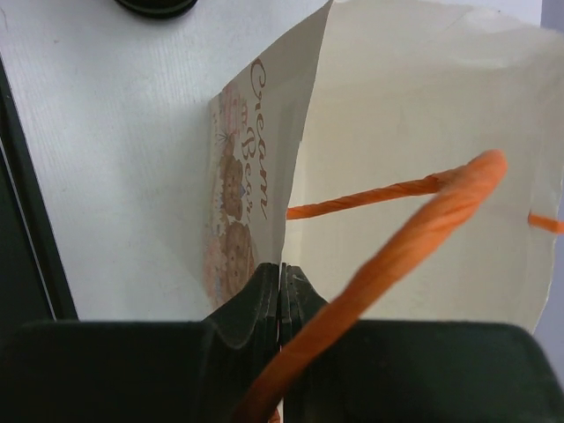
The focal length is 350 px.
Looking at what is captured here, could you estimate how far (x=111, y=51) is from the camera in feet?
1.009

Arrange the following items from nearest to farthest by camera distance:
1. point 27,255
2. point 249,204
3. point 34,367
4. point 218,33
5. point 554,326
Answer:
point 34,367
point 249,204
point 27,255
point 218,33
point 554,326

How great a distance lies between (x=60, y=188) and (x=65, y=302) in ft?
0.362

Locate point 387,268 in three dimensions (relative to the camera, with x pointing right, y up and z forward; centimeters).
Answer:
(2.1, -1.1, 6.7)

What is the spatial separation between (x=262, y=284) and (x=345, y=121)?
28.9 centimetres

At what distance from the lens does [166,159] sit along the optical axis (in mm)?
343

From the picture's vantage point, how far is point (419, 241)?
68mm

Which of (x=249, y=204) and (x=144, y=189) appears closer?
(x=249, y=204)

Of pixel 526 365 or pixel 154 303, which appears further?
pixel 154 303

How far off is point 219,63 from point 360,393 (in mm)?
364

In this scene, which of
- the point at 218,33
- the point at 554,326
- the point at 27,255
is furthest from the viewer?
the point at 554,326

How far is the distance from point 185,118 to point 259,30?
12.1 cm

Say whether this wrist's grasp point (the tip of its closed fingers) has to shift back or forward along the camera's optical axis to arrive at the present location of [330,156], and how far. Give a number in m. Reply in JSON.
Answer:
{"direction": "forward", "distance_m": 0.217}

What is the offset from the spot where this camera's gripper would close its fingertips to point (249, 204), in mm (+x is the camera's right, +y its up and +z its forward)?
(-13, 22, 35)

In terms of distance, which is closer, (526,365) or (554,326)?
(526,365)

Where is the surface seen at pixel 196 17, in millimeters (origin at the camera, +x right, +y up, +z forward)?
(-81, 186, 331)

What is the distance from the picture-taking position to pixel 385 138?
0.368m

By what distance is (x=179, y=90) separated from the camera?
0.337 metres

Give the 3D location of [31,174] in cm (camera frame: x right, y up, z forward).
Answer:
(-21.8, 3.2, 30.0)

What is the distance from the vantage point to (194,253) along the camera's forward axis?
1.219 ft

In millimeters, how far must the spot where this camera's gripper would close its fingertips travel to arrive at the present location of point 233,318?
67

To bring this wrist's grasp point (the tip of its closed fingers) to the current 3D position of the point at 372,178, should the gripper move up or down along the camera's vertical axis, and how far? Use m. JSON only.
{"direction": "up", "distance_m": 0.053}

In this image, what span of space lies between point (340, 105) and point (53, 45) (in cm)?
26.6

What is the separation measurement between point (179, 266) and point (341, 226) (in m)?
0.181

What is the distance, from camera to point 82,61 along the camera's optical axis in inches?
11.81

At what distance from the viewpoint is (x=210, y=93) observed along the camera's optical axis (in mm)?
349

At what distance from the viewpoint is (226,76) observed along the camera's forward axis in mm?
352
